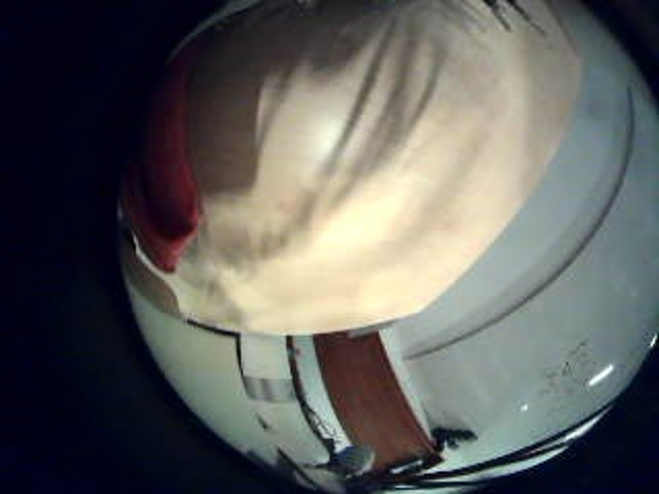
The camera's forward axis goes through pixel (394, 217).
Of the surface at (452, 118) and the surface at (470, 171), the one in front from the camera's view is the surface at (452, 118).
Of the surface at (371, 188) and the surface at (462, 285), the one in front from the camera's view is the surface at (371, 188).
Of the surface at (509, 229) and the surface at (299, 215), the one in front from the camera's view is the surface at (299, 215).
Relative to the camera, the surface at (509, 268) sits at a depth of 52.6 cm.
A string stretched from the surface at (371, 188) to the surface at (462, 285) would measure 80.8 cm.
